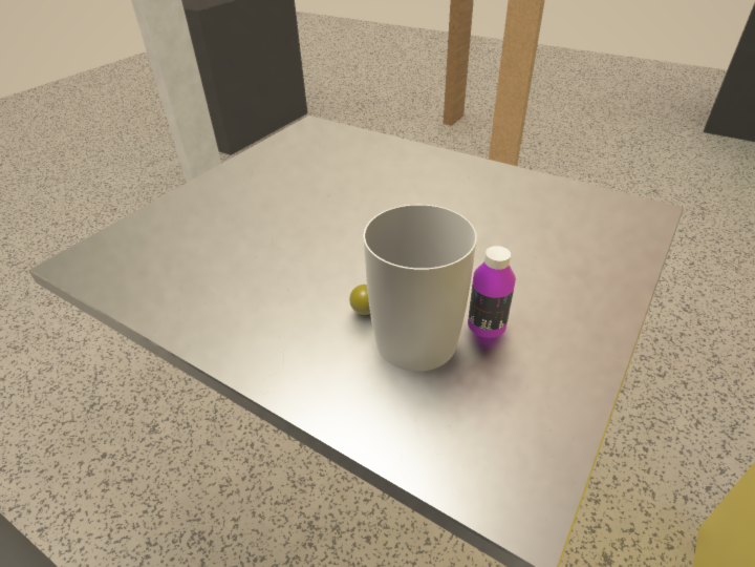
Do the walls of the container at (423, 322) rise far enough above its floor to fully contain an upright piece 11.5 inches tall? no
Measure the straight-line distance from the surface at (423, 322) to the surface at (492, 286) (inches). approx. 4.4 inches
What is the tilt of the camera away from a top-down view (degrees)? approx. 50°
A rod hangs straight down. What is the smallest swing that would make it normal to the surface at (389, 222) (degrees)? approx. 90°
